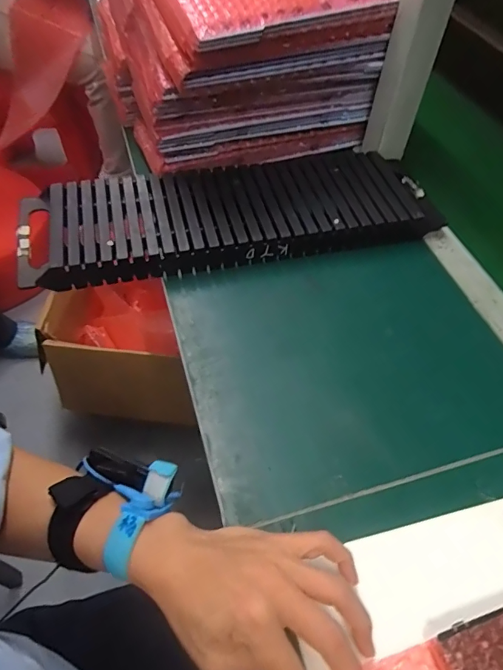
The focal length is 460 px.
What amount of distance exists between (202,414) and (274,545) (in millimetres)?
126

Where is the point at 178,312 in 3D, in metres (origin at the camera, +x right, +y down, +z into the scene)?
(-0.071, -0.022, 0.449)

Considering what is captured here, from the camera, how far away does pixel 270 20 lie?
45.7cm

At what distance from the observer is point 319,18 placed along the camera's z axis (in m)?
0.479

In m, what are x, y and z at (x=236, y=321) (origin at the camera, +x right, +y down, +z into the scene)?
(-0.015, -0.013, 0.452)

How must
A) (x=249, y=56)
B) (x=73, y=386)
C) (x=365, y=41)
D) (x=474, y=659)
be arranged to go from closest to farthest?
(x=474, y=659) < (x=249, y=56) < (x=365, y=41) < (x=73, y=386)

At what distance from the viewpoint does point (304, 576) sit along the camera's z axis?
278mm

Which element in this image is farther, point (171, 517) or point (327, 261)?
point (327, 261)

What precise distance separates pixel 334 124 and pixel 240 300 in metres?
0.303

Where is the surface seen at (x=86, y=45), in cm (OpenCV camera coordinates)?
(-42.2, -74.1, 118.3)

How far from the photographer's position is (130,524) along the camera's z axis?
31.1 cm

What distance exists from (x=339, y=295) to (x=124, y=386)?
62.0 cm

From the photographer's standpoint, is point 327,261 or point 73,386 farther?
point 73,386

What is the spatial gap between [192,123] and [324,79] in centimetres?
16.7

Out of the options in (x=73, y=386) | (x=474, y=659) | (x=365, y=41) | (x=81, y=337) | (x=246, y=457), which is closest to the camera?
(x=474, y=659)

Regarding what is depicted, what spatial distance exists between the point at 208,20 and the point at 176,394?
27.23 inches

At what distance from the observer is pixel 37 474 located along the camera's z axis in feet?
1.144

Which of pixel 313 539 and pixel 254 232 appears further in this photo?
pixel 254 232

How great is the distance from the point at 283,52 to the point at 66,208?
28.8cm

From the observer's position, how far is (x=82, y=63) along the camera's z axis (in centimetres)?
124.2

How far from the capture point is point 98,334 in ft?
3.554

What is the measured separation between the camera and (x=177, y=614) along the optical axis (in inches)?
10.87

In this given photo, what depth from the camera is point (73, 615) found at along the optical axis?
490 millimetres
